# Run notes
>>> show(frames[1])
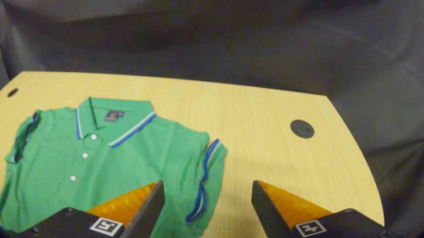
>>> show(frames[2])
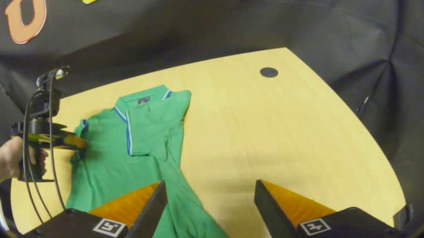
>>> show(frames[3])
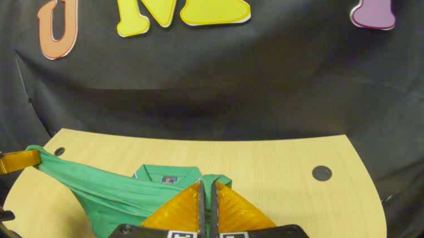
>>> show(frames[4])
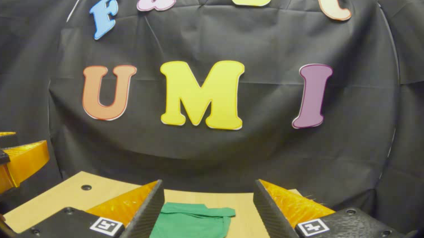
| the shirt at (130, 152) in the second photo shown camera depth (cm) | 34 |
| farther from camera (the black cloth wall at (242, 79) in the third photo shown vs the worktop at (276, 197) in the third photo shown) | black cloth wall |
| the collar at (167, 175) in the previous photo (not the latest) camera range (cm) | 41 |
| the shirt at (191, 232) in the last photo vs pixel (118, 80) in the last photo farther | pixel (118, 80) in the last photo |
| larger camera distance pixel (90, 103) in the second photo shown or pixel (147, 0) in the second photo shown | pixel (90, 103) in the second photo shown |
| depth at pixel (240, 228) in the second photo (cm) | 24 |
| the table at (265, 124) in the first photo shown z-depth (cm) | 33 |
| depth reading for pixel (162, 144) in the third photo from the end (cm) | 35 |
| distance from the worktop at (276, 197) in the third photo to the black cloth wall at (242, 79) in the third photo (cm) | 31 |
